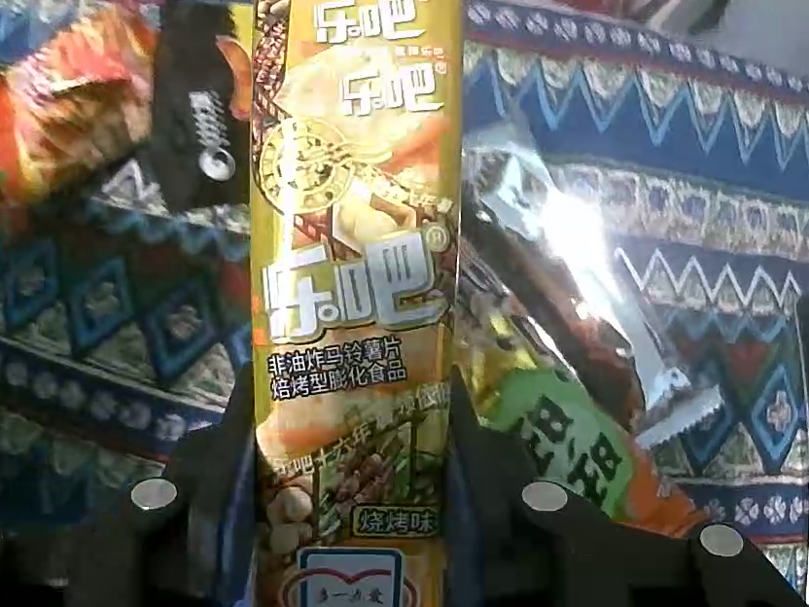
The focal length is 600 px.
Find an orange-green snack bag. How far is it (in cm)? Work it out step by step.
Location: (356, 41)
Opposite edges: (253, 347), (451, 349)
Apparent span = sqrt((451 - 253)^2 + (349 - 347)^2) = 198 px
True span: about 3.2 cm
Distance from the camera = focal length * true span / apparent span = 600 * 3.2 / 198 = 9.7 cm
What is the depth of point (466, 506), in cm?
7.9
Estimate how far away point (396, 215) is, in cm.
9.7
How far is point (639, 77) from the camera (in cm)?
24.5
